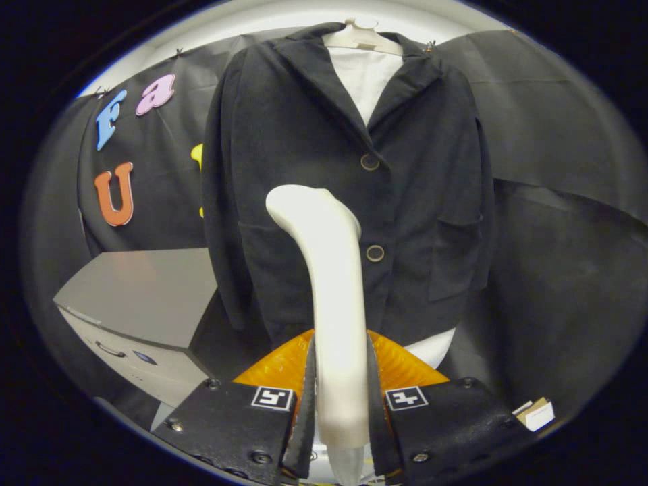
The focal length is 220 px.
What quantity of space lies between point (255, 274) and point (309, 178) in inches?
5.90

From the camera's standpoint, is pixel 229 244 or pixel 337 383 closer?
pixel 337 383

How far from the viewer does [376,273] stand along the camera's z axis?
0.901 feet

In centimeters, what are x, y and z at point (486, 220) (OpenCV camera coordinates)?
(28.3, -4.8, 30.3)

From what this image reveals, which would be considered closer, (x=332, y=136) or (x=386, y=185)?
(x=332, y=136)

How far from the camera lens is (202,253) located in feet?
1.441

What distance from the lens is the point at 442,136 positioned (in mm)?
238

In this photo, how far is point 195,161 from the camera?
601 millimetres

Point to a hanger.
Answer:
[360, 37]

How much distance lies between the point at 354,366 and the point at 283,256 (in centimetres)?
18.5

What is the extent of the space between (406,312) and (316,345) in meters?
0.235

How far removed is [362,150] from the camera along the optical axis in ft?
0.739

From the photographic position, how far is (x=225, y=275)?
294 millimetres

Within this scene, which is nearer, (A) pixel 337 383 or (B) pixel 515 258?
(A) pixel 337 383

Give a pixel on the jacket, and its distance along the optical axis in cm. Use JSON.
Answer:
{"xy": [349, 183], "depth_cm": 24.3}

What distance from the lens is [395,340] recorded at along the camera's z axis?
1.020ft

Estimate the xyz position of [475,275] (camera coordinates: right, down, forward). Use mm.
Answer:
(289, 70, 339)

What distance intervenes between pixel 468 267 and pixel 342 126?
0.300m

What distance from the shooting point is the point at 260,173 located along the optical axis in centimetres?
22.8
